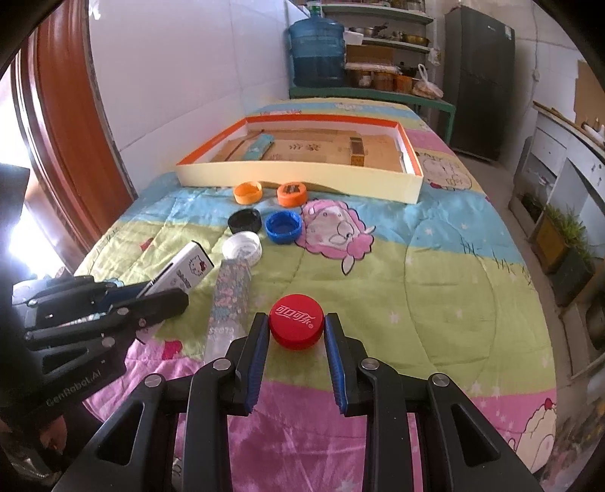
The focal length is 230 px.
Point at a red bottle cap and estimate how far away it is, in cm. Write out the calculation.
Position in the image: (297, 326)
Edges: (297, 294), (297, 350)
Apparent size = 350 − 294 = 56 px
True size ≈ 3.1 cm
Distance = focal length × true size / apparent size = 230 × 3.1 / 56 = 12.7 cm
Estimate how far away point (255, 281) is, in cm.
16.8
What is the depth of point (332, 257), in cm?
17.8
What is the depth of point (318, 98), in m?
0.694
